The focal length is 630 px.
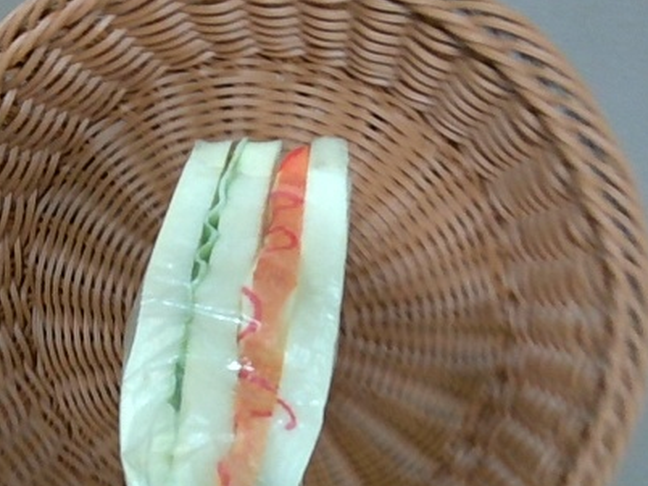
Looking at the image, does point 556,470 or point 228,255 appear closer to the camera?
point 228,255

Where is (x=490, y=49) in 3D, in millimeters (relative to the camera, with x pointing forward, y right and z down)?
(215, 53, -62)

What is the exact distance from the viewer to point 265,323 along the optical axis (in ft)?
0.483

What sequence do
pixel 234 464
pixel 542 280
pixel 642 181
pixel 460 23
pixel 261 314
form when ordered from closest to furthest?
pixel 234 464
pixel 261 314
pixel 460 23
pixel 542 280
pixel 642 181

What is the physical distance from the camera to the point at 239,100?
0.852 feet

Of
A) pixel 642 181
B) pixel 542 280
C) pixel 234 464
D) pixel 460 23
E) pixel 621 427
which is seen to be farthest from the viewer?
pixel 642 181

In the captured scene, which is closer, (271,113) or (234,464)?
(234,464)

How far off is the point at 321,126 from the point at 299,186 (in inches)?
3.58

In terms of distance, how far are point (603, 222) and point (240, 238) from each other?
128 millimetres

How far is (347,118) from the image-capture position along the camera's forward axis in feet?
0.862

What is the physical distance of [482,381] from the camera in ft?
0.913

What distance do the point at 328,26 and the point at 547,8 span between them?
94 millimetres

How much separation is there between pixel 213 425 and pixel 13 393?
182mm

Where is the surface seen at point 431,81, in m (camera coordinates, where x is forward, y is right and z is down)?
(0.243, 0.039, -0.059)

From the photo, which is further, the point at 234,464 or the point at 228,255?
the point at 228,255

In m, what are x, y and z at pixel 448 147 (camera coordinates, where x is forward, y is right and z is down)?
(0.264, 0.050, -0.038)

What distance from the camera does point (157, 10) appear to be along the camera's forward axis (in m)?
0.227

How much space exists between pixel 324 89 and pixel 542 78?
0.084 metres

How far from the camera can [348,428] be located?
28.2 centimetres

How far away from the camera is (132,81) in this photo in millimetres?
255

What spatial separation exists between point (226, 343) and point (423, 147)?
0.493 ft

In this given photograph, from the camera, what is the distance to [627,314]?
8.94 inches

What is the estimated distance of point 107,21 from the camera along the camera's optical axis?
0.224 meters
